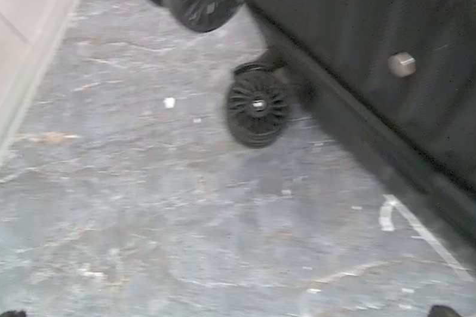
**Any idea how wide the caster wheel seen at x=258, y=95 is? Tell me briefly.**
Measured across, the caster wheel seen at x=258, y=95 comes to 4.8 cm.

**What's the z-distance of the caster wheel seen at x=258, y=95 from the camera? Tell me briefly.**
The caster wheel seen at x=258, y=95 lies at roughly 30.7 cm from the camera.

